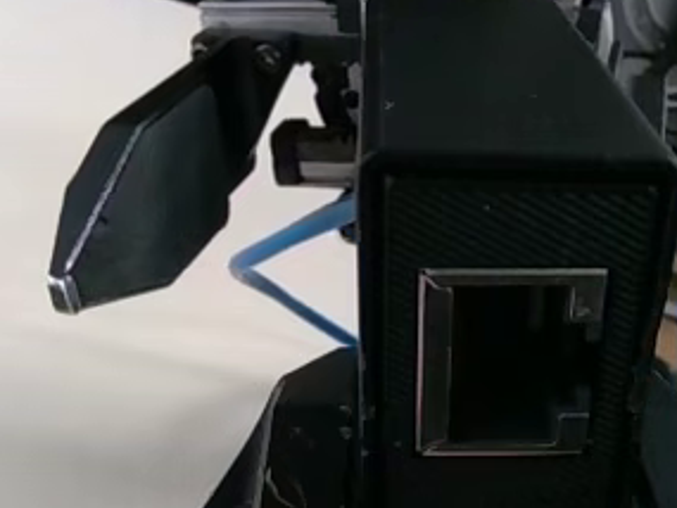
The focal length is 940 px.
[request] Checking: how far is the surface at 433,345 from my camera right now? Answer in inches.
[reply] 2.6 inches
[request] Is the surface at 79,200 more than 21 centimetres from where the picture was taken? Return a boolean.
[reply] false
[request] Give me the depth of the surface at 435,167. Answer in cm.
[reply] 6.4 centimetres
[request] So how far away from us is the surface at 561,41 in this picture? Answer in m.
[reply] 0.085 metres
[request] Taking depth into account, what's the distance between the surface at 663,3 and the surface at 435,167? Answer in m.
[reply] 0.212 metres
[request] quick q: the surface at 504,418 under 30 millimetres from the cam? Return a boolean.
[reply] false
